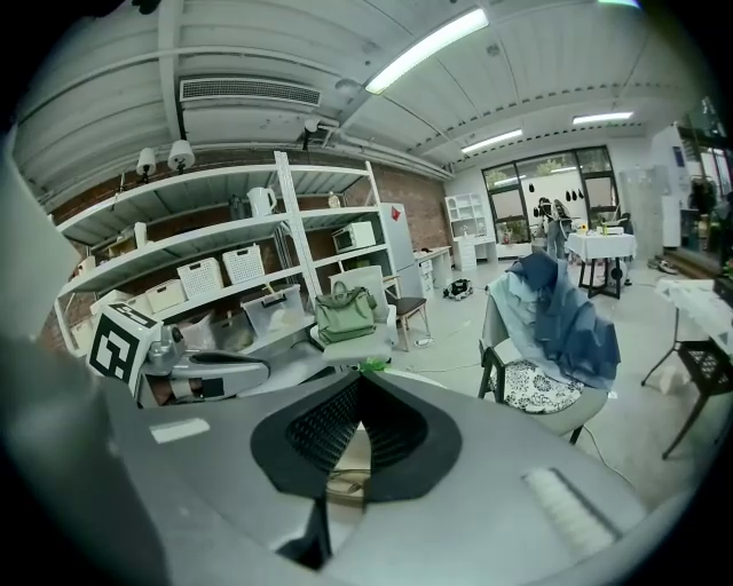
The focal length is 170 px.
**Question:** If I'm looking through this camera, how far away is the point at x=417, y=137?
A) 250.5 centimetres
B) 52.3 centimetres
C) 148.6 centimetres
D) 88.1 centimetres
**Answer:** A

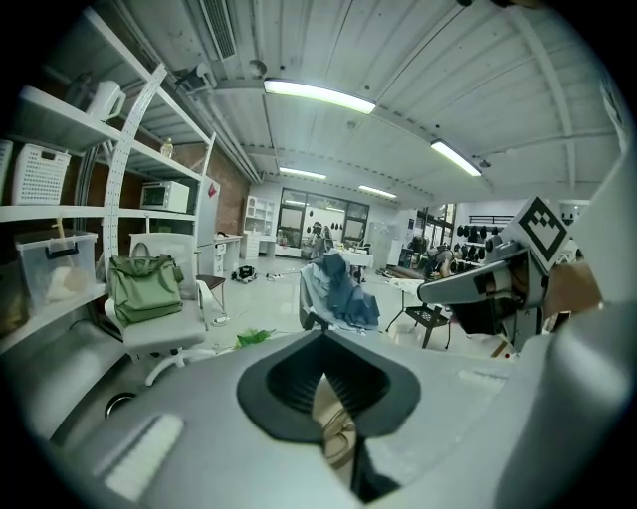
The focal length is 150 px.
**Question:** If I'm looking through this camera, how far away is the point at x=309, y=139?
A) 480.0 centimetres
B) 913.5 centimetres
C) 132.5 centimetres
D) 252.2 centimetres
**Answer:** D

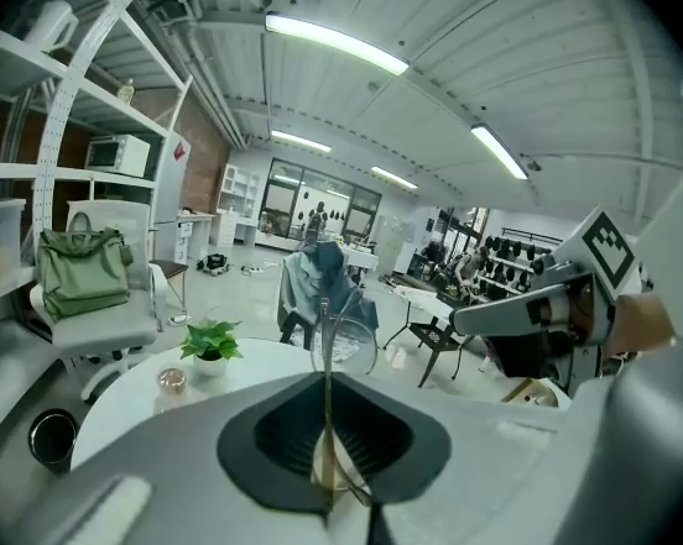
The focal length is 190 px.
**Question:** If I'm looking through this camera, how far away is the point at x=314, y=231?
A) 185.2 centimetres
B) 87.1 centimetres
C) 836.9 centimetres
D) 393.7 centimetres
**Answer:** D

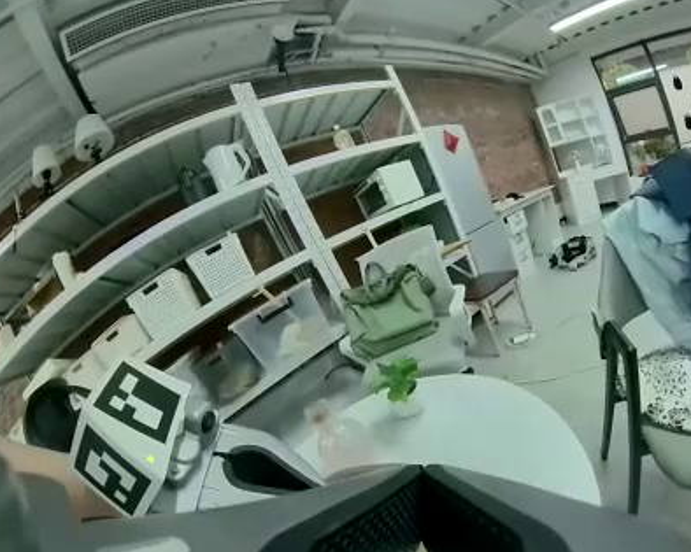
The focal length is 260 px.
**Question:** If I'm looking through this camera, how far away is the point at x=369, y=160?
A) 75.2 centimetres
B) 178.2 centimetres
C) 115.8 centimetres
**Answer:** B

